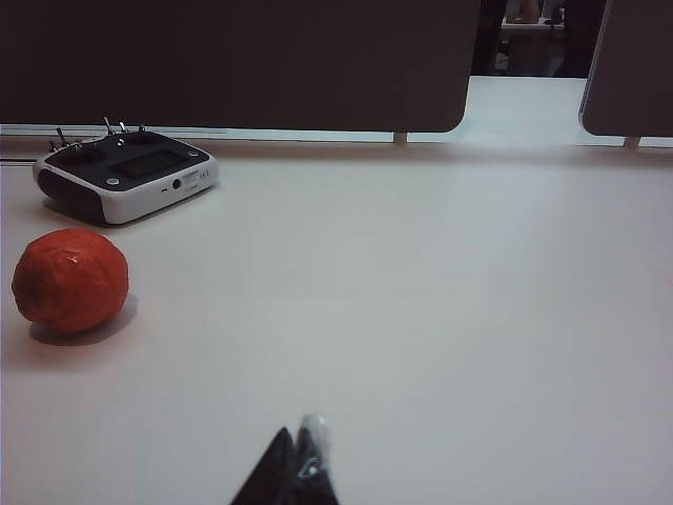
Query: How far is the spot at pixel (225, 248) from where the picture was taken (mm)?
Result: 485
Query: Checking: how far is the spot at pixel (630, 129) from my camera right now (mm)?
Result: 808
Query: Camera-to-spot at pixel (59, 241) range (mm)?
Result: 342
